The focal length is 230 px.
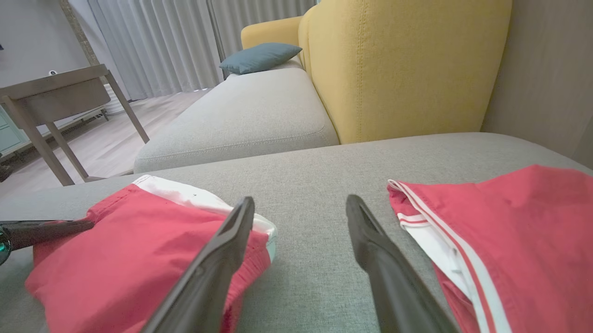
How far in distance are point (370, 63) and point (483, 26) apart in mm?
204

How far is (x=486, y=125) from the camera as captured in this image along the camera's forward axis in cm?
50.1

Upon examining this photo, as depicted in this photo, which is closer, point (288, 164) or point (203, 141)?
point (288, 164)

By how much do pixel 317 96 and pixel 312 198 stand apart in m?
0.662

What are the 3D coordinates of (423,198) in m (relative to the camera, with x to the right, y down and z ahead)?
(0.116, 0.013, 0.207)

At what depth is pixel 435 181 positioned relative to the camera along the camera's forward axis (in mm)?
266

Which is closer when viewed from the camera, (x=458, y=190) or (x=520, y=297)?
(x=520, y=297)

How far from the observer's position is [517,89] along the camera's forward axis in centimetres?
42.1

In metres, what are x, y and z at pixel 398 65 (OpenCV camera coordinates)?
(0.190, -0.224, 0.422)

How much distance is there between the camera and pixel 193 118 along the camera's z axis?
0.703 metres

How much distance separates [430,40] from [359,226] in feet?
1.528

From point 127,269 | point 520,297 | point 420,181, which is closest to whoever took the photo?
point 520,297

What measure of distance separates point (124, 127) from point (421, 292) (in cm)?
290.4

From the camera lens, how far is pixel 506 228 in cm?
16.1

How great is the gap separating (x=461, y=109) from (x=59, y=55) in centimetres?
384.6

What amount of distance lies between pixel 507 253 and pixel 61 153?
9.033ft

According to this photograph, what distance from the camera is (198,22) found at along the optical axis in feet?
10.039

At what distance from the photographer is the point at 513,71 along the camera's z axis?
1.381 ft

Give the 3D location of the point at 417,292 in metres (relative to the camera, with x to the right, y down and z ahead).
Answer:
(0.033, 0.029, 0.061)

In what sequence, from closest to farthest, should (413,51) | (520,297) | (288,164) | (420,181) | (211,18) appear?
(520,297)
(420,181)
(288,164)
(413,51)
(211,18)

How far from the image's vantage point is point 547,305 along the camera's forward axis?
118 mm

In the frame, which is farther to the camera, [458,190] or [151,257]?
[458,190]

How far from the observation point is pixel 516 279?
13.2cm
